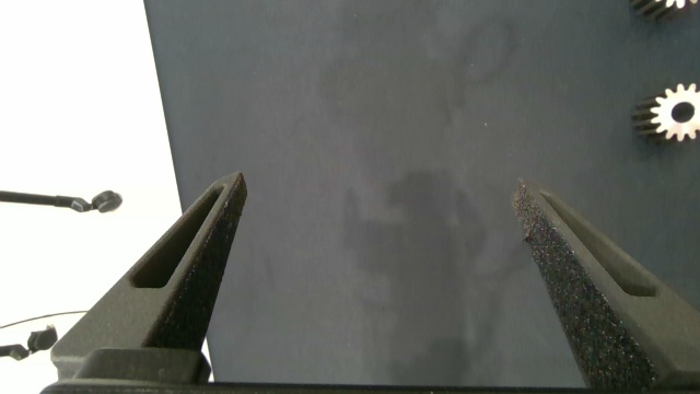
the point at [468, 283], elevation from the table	0.0 inches
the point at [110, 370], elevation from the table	11.5 inches
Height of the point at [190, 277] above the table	10.7 inches
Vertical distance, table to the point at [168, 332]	11.0 inches
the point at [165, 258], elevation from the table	10.5 inches
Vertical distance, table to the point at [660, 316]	10.2 inches
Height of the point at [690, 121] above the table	0.9 inches
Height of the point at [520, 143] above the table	0.0 inches
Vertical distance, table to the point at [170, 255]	10.4 inches
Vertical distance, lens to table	13.4 inches
